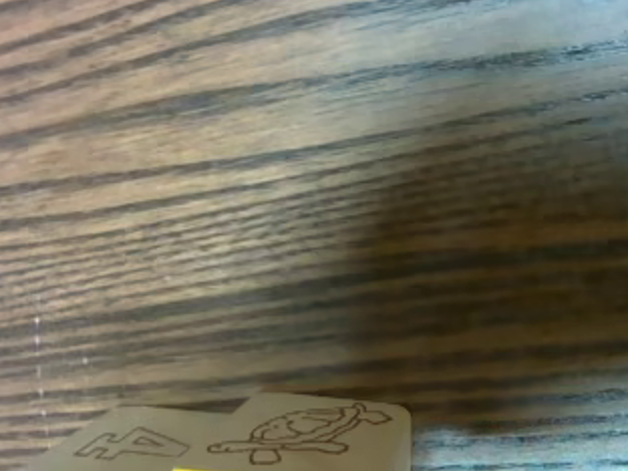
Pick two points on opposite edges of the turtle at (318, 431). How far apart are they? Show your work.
Physical size ≈ 2.9 cm
Endpoints: (208, 449), (387, 421)
Size in pixels = √((387 − 208)² + (449 − 421)²) = 181 px
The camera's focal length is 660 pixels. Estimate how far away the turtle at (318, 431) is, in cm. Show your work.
Depth = focal length × physical size / size in pixels = 660 × 2.9 / 181 = 10.6 cm
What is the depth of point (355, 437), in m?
0.104
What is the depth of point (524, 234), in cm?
10.4
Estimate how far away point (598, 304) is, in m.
0.105
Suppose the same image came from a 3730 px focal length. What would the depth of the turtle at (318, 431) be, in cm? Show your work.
Depth = focal length × physical size / size in pixels = 3730 × 2.9 / 181 = 59.8 cm
